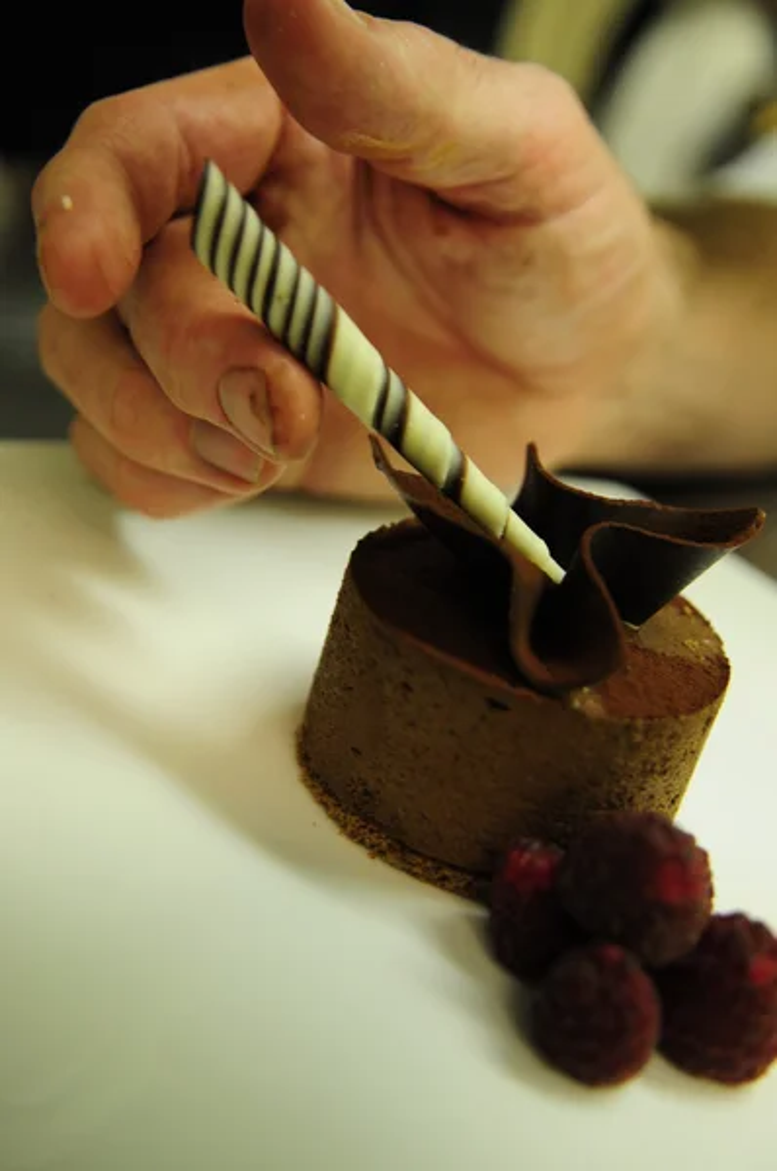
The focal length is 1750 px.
Determine the physical width of the chocolate dessert near x=516, y=676.
(1) 2.6 inches
(2) 5.8 inches
(3) 12.6 inches
Answer:
1
Could a parallel gripper set to 2 inches close around the raspberry near x=639, y=885?
(1) No
(2) Yes
Answer:
2
Can I get the width of the black and white striped stick near x=344, y=358 (inches)?
Answer:
0.3 inches
How far off is the chocolate dessert near x=516, y=676 from whoever took this picture?
(1) 10.6 inches
(2) 5.0 inches
(3) 22.7 inches
(4) 48.4 inches
Answer:
1
distance the black and white striped stick near x=344, y=358 and the chocolate dessert near x=516, y=676
(1) 2.2 inches
(2) 4.7 inches
Answer:
1
How long is the black and white striped stick near x=344, y=358?
(1) 1.0 inches
(2) 1.8 inches
(3) 3.0 inches
Answer:
3
